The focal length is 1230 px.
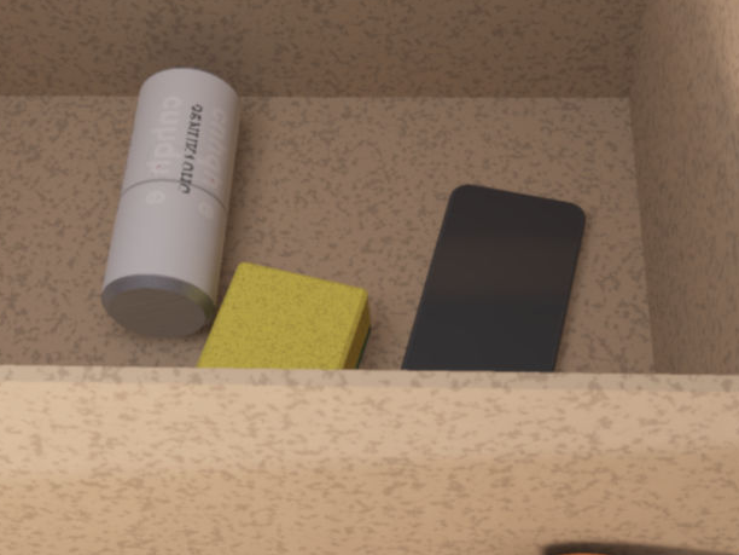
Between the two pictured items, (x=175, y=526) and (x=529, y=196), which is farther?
(x=529, y=196)

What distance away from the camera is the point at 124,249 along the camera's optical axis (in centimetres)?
57.0

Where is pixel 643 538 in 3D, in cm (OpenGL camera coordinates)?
(9.4, -8.9, -42.1)

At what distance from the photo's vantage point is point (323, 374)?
339 millimetres

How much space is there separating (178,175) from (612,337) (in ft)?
0.728

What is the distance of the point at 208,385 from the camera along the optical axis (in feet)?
1.113

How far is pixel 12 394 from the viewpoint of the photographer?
0.349m

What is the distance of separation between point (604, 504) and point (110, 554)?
0.183 metres

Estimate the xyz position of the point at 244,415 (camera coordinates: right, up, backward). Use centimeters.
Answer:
(-3.6, -3.9, -35.4)

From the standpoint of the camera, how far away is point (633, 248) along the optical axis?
617 millimetres

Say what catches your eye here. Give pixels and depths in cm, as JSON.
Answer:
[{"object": "can", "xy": [173, 204], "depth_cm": 58.0}, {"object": "phone", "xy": [496, 284], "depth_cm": 59.9}]

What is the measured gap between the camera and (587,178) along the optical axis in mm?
642

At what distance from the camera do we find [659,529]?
16.25 inches

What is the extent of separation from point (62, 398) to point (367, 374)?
3.44 inches

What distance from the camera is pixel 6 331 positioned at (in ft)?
1.993

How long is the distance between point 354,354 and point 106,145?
0.199m
